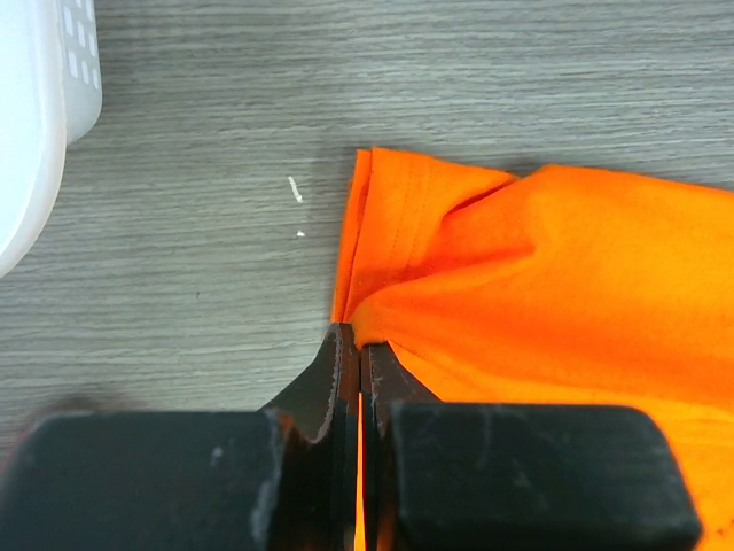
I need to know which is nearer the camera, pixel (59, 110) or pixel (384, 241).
Pixel (59, 110)
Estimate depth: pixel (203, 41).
Roughly 16.2cm
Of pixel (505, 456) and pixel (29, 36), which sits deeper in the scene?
Pixel (29, 36)
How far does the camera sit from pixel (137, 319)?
Roughly 18.6cm
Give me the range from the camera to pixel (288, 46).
Roughly 16.5cm
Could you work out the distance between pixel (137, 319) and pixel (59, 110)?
Roughly 12.9cm
